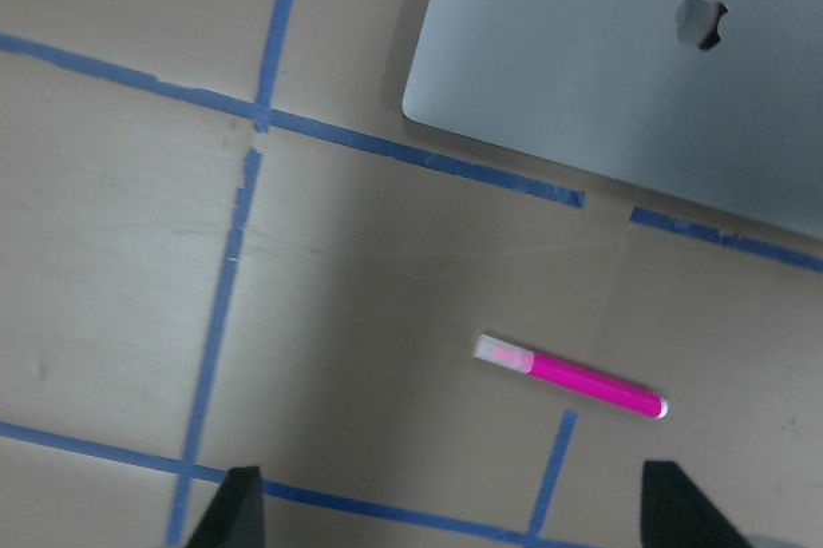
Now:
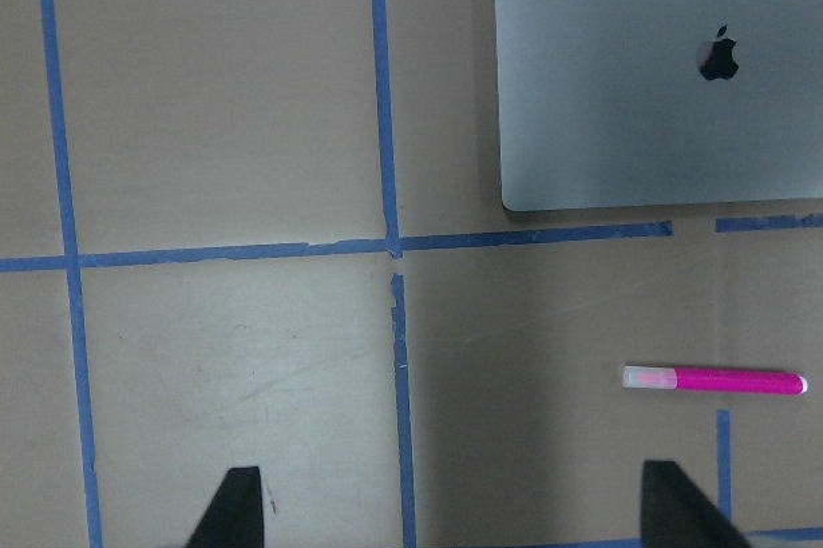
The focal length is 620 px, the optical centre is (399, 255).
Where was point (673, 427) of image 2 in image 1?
[511, 414]
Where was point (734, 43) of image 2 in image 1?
[725, 11]
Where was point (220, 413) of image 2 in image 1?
[0, 248]
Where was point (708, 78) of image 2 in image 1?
[681, 42]
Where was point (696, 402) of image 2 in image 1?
[543, 396]
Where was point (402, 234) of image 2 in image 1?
[274, 105]
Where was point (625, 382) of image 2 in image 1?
[476, 351]
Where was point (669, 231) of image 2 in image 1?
[579, 204]
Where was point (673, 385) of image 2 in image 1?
[526, 370]
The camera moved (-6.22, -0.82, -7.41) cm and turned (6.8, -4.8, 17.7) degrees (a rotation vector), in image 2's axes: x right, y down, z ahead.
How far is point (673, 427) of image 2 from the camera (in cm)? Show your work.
Match in image 1: (511, 414)
Lens distortion: small
Corrected for the turn = (511, 414) rotated by (-6.8, 4.8, -17.7) degrees = (628, 446)
Parallax in x = 628 - 673 = -45 px
Pixels from centre = 628 - 399 = 229 px
Depth = (focal length × move right - pixels from centre × move ahead) / parallax = (620 × (-6.22) - 229 × (-7.41)) / (-45) = (-3856.4 - (-1696.89)) / (-45) = -2159.51 / (-45) = 48.0 cm
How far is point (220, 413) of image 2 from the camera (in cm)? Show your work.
Match in image 1: (0, 248)
Lens distortion: small
Corrected for the turn = (0, 248) rotated by (-6.8, 4.8, -17.7) degrees = (90, 430)
Parallax in x = 90 - 220 = -130 px
Pixels from centre = 90 - 399 = -309 px
Depth = (focal length × move right - pixels from centre × move ahead) / parallax = (620 × (-6.22) - (-309) × (-7.41)) / (-130) = (-3856.4 - 2289.69) / (-130) = -6146.09 / (-130) = 47.3 cm
